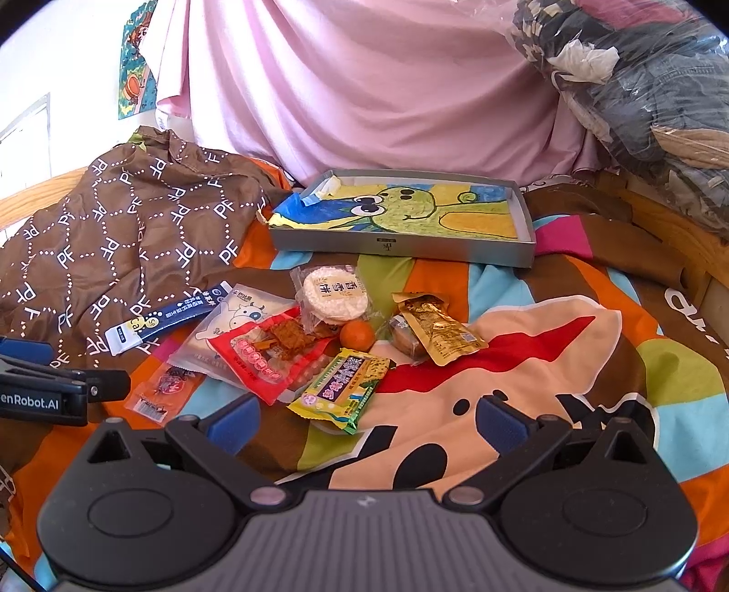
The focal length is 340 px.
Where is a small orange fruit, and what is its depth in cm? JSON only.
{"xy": [358, 335], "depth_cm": 34.7}
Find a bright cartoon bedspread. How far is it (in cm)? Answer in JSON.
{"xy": [524, 355], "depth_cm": 28.5}
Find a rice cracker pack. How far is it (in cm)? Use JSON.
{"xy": [335, 296], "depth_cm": 36.5}
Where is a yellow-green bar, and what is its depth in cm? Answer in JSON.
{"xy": [340, 392], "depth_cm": 27.9}
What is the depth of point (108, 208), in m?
0.409
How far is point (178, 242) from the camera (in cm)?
41.7
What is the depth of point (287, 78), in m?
0.549
